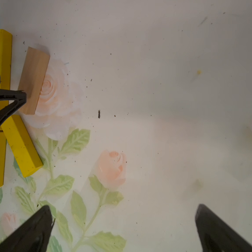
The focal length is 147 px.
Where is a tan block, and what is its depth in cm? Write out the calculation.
Pixel: (34, 80)
Opposite edges: (20, 78), (42, 84)
Apparent span = √((42 − 20)² + (84 − 78)²) = 23 px
Physical span ≈ 3.7 cm
Distance = focal length × physical span / apparent span = 147 × 3.7 / 23 = 23.6 cm
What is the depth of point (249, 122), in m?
0.150
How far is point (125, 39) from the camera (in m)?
0.189
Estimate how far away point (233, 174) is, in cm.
15.5
